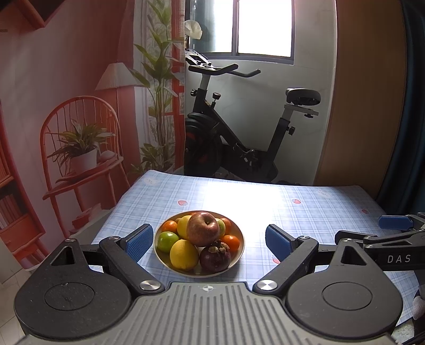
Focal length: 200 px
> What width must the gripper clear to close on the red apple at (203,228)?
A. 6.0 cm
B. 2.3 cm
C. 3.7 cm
A
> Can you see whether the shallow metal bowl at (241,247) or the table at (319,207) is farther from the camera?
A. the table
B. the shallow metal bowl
A
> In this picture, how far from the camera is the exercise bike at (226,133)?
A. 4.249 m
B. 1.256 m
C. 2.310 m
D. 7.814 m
B
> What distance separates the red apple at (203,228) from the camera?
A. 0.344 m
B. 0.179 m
A
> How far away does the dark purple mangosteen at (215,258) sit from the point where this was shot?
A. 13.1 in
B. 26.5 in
A
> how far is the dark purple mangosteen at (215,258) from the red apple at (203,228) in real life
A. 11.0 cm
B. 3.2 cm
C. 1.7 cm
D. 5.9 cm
D
